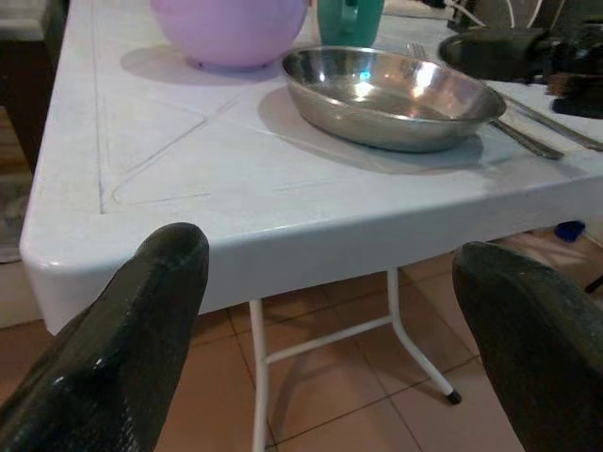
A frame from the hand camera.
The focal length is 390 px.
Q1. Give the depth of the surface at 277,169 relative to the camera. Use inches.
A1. 8.0 in

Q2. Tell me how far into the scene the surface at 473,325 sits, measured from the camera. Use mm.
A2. 89 mm

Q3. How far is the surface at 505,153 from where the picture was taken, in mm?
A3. 253 mm

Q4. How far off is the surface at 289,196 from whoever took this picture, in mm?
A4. 184 mm

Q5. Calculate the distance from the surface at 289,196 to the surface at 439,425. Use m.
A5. 0.853 m

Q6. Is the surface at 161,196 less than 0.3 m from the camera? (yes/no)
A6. Yes

